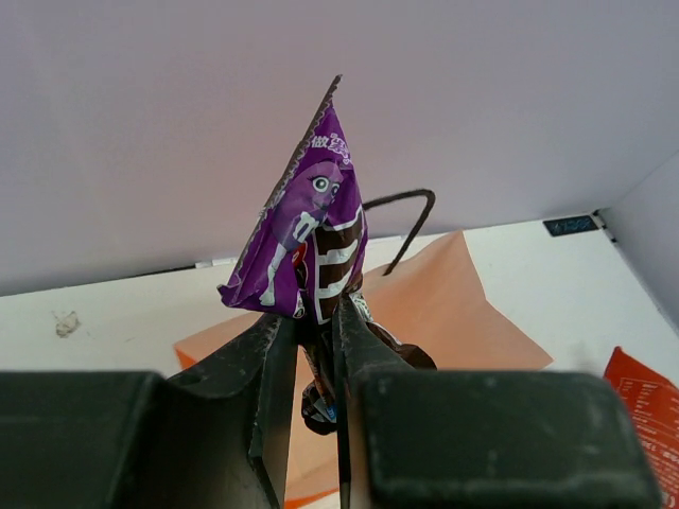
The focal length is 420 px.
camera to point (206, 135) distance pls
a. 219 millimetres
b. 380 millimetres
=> b. 380 millimetres
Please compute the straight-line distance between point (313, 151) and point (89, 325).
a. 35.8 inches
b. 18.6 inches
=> b. 18.6 inches
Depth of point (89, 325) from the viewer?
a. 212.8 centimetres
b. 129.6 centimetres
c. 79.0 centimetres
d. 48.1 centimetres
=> d. 48.1 centimetres
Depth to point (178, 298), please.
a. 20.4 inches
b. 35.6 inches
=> a. 20.4 inches
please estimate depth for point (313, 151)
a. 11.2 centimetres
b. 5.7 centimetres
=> a. 11.2 centimetres
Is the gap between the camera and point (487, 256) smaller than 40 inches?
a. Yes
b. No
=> a. Yes
